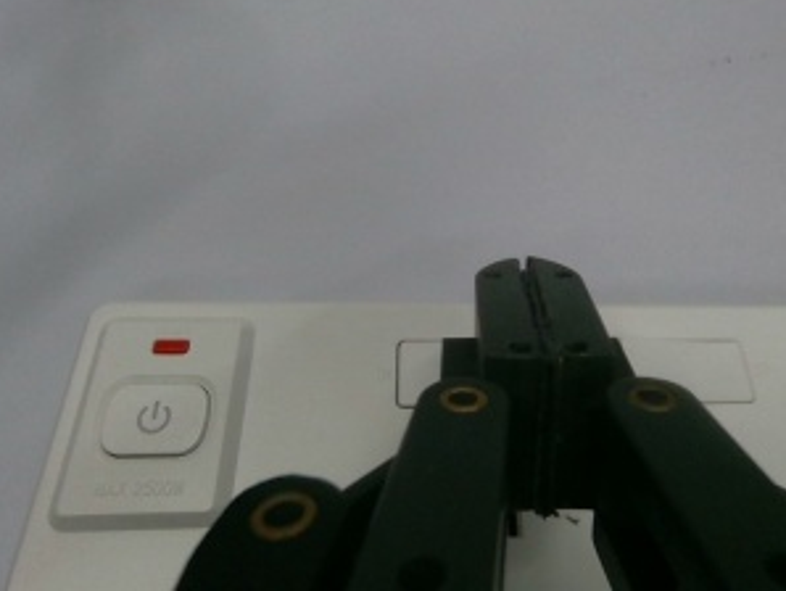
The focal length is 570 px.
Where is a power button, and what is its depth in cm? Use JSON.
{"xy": [154, 418], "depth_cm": 10.3}
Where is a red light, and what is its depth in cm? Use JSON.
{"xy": [167, 346], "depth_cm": 11.0}
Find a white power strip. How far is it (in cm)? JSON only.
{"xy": [228, 397], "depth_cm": 10.7}
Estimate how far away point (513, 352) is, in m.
0.08
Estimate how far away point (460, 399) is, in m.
0.07
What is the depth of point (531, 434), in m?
0.08
